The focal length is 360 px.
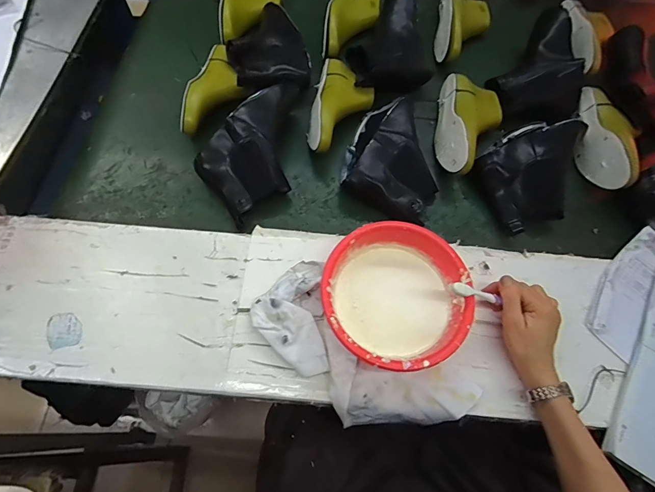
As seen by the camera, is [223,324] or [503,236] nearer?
[223,324]

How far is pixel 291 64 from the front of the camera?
27.71 inches

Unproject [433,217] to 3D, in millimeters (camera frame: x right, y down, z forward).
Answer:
(182, -50, 631)

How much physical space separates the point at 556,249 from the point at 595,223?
0.085 m

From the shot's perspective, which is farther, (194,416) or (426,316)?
(194,416)

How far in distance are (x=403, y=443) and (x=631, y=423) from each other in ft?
0.965

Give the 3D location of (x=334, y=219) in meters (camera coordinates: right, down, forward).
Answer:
(0.011, -0.046, 0.631)

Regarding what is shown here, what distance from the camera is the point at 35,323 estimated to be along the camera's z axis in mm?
498

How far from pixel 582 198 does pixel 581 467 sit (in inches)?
17.24

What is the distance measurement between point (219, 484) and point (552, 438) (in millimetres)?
982

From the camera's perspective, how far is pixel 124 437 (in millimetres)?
1021

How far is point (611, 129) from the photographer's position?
653 mm

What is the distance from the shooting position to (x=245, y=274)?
0.541 m

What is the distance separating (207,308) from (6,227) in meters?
0.348

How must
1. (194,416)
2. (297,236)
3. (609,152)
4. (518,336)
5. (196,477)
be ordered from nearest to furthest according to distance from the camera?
(518,336) < (297,236) < (609,152) < (194,416) < (196,477)

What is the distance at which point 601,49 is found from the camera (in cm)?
74.7

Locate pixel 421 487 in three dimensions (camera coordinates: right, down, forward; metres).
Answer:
(0.126, 0.325, 0.492)

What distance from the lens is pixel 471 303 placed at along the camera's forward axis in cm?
46.3

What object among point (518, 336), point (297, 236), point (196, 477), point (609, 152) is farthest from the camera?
point (196, 477)

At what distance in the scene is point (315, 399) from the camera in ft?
1.567

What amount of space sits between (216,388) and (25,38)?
831mm

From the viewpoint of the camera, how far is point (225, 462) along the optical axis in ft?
3.576
